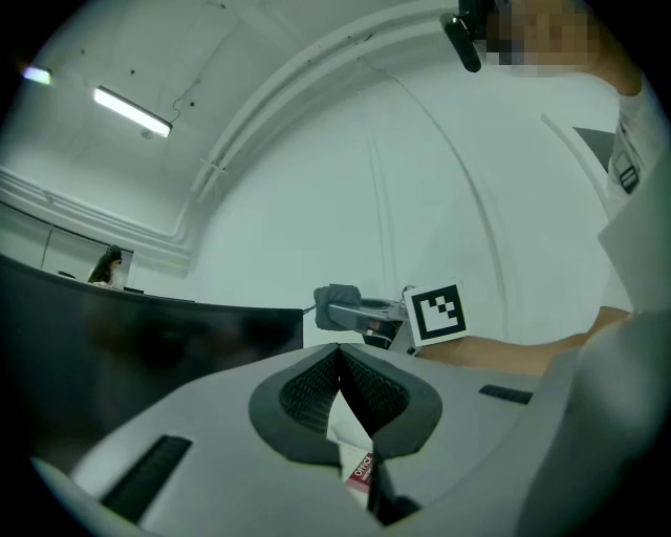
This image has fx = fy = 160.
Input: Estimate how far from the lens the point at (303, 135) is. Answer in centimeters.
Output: 111.1 cm
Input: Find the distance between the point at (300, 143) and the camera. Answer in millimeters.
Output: 1094 mm
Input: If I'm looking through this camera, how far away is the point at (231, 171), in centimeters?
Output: 198.9 cm
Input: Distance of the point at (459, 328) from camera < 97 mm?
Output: No
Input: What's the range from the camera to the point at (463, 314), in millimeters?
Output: 138 mm
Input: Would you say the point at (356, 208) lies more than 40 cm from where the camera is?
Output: Yes
